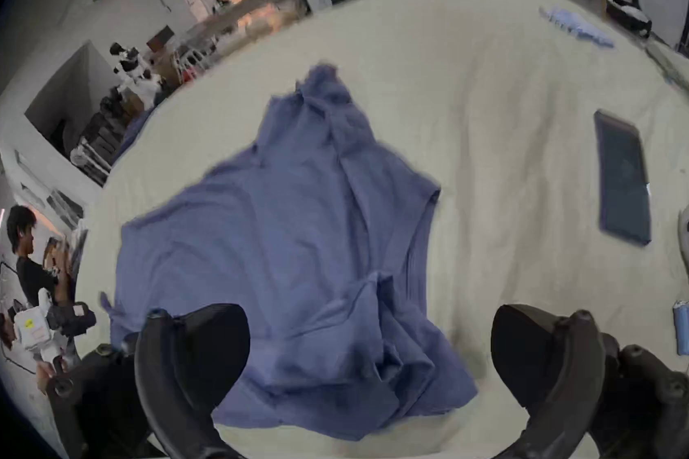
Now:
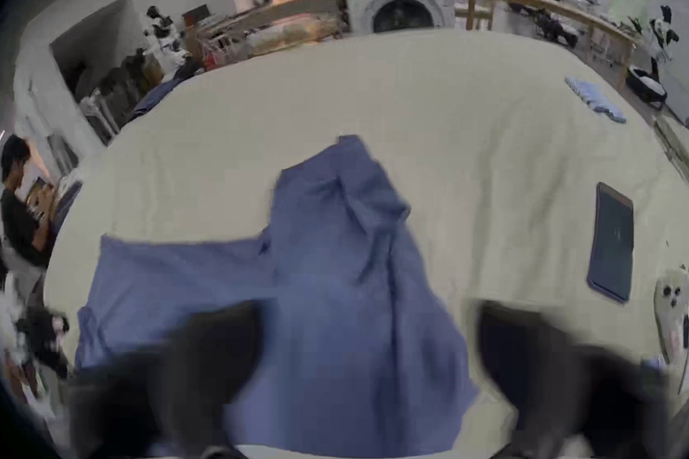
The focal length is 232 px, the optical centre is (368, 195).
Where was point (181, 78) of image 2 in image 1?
[160, 101]
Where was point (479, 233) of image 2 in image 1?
[466, 186]
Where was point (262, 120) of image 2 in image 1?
[233, 120]
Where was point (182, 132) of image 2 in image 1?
[165, 153]
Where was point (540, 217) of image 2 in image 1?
[535, 156]
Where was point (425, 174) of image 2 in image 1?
[398, 133]
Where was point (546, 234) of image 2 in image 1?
[545, 174]
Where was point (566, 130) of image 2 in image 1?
[549, 60]
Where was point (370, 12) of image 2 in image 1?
out of view
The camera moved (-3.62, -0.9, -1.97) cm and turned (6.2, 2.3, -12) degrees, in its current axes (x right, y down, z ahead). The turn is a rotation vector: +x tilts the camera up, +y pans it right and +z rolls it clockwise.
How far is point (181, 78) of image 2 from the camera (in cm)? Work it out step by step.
Same point in image 1: (160, 101)
Lens distortion: too large to triangulate
Depth ≈ 245.4 cm
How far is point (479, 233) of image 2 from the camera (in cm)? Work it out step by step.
Same point in image 1: (466, 186)
Lens distortion: too large to triangulate
Depth ≈ 22.7 cm
